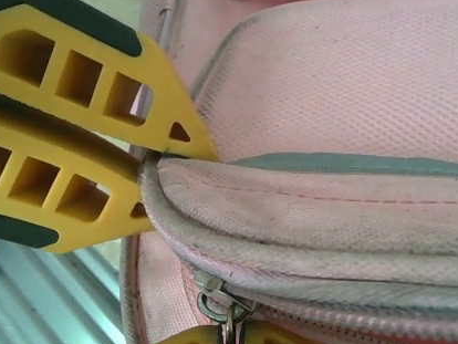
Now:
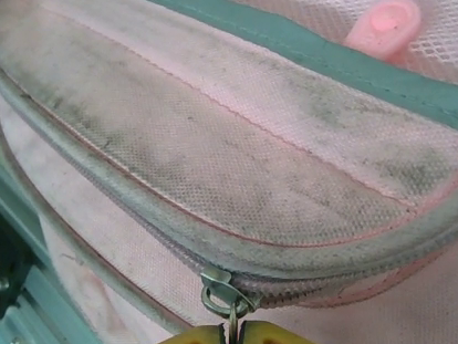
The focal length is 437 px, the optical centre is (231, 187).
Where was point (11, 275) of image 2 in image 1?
out of view
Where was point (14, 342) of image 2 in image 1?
out of view
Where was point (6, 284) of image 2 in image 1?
out of view
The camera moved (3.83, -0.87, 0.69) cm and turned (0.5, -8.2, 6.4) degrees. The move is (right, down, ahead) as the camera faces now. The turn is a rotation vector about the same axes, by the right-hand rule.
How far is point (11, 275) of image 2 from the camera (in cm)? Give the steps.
Same point in image 1: out of view, so can't triangulate
Depth by eye ≈ 35.9 cm
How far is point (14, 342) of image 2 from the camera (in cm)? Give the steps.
Same point in image 1: out of view, so can't triangulate
Depth by eye ≈ 35.6 cm
